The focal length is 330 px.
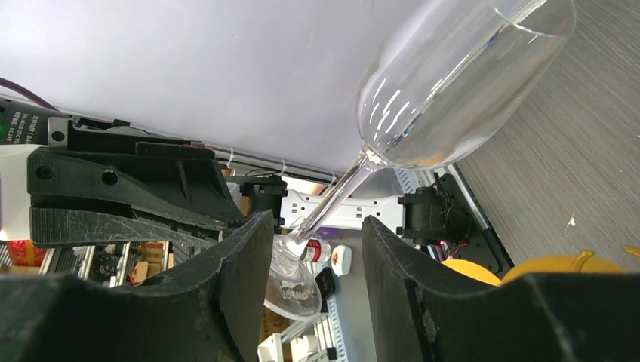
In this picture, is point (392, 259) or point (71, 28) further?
point (71, 28)

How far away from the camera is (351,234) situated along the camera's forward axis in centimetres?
85.0

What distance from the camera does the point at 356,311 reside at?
2.542ft

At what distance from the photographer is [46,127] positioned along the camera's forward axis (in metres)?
0.24

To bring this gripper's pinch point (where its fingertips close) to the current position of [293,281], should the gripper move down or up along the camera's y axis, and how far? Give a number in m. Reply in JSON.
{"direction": "down", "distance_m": 0.034}

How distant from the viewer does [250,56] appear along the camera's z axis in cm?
58.8

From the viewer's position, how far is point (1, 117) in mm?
225

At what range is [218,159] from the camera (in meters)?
0.74

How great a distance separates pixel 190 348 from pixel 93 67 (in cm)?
65.3

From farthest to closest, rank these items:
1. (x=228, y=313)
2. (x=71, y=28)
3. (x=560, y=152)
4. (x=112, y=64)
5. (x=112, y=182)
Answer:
(x=112, y=64) → (x=71, y=28) → (x=560, y=152) → (x=112, y=182) → (x=228, y=313)

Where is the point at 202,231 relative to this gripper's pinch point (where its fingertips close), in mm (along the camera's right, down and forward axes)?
(-61, 10, 25)

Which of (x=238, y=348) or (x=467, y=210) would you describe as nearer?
(x=238, y=348)

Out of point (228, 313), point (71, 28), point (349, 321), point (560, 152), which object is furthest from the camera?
point (349, 321)

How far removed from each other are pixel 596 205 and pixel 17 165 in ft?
1.89

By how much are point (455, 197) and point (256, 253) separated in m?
0.55

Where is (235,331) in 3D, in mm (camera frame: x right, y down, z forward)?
(-22, 39, 85)

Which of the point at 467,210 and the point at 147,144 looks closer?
the point at 147,144

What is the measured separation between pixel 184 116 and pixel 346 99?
34.1 centimetres

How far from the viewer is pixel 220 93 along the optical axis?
25.13 inches

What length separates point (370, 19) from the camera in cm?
57.6

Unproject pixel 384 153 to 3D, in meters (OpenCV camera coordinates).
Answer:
(0.027, -0.012, 0.143)

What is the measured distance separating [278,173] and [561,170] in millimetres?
571

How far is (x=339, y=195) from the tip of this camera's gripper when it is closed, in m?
0.03

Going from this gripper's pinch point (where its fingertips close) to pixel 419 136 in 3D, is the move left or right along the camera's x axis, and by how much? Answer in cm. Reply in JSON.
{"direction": "right", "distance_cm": 4.3}

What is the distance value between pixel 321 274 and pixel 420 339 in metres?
0.87

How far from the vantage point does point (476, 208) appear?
56.2cm

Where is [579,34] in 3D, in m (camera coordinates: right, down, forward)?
(0.374, -0.215, 0.469)
